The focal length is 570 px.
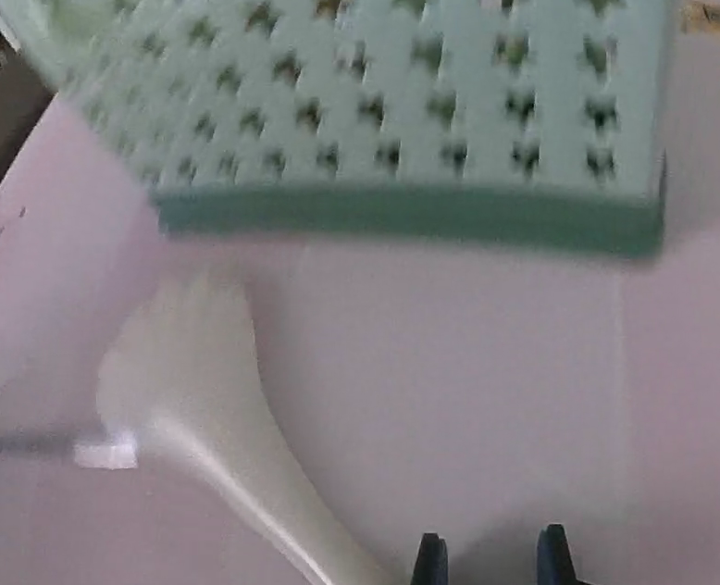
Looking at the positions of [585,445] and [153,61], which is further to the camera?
[153,61]

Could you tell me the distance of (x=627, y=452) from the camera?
12.2 centimetres

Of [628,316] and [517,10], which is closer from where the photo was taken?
[517,10]

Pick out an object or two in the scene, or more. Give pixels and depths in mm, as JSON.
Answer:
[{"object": "rice paddle", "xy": [199, 393], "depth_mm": 173}]

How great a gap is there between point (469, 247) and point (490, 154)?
3.5 centimetres

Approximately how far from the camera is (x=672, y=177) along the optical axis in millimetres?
165

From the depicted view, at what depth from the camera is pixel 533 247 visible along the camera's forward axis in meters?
0.163

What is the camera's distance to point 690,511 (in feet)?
0.357

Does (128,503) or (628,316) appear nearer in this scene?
(628,316)

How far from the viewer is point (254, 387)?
6.64 inches

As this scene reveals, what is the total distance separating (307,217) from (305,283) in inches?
0.90

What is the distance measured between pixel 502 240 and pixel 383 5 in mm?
80

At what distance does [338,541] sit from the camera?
5.19 inches

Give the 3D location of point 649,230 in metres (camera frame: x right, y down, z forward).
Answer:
(0.078, -0.020, 0.143)

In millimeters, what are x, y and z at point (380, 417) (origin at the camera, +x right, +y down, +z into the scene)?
(5, 33, 150)

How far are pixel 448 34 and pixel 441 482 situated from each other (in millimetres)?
106

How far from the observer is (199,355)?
0.182 m

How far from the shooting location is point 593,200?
143 millimetres
